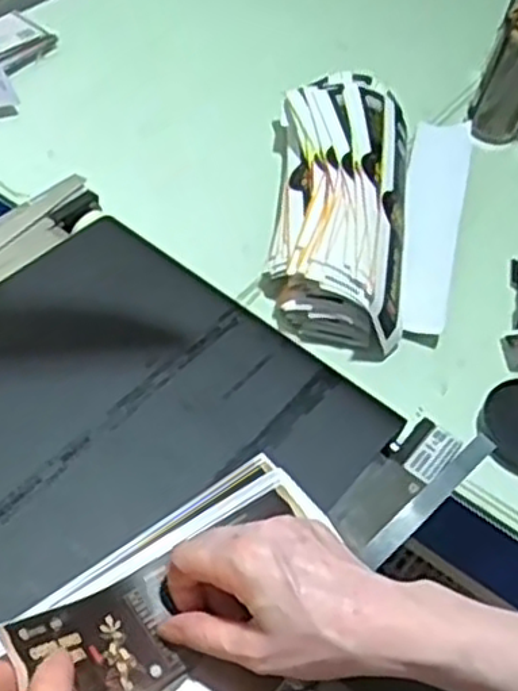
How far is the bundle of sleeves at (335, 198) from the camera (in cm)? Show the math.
Endpoints: (345, 71), (331, 345)
Real size ≈ 28.6 cm
Size in pixels = √((345 − 331)² + (345 − 71)²) = 274 px
Focal length ≈ 830 px
Distance from the camera = focal length × real size ÷ size in pixels = 830 × 28.6 ÷ 274 = 86.6 cm
